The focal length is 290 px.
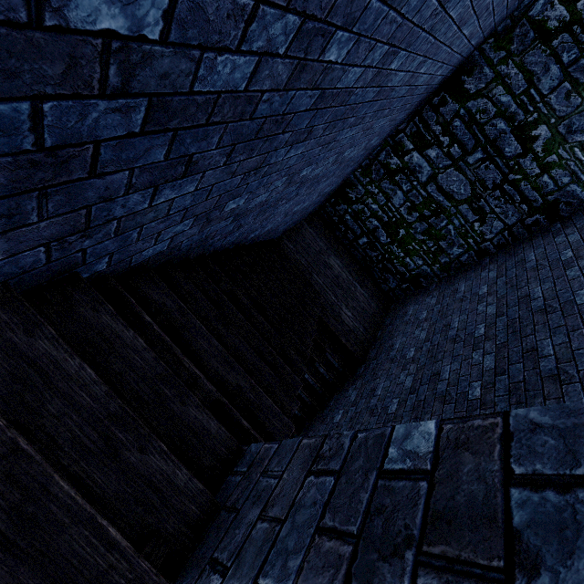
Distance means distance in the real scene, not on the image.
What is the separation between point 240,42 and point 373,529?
1763 millimetres

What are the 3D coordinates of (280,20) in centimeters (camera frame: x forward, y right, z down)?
(125, -5, -116)

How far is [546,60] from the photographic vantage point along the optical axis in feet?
18.0

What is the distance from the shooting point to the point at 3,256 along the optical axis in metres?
1.22

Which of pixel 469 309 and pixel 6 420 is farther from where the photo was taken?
pixel 469 309

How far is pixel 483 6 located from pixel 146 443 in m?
5.54

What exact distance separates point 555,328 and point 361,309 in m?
4.76

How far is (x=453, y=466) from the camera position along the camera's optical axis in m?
0.77

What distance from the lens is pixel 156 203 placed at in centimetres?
178

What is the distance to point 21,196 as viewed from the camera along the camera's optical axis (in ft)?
3.43

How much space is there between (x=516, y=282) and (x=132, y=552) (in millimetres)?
6988

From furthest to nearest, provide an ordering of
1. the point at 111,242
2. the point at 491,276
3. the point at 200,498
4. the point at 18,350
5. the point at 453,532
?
the point at 491,276 > the point at 111,242 > the point at 200,498 > the point at 18,350 > the point at 453,532

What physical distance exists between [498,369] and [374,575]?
4.68m

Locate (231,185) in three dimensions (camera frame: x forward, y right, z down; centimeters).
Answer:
(241, -50, -88)

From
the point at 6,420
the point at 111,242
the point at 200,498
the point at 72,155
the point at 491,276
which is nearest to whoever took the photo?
the point at 72,155

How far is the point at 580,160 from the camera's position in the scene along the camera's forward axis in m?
5.91

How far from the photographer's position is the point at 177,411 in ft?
5.66

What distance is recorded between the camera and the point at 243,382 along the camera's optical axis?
2512mm

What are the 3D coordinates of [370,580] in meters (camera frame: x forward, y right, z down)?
(0.69, 0.18, 0.68)

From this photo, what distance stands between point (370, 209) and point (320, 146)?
18.3ft

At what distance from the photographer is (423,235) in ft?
26.9

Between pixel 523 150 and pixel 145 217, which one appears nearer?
pixel 145 217

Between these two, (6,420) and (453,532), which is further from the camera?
(6,420)
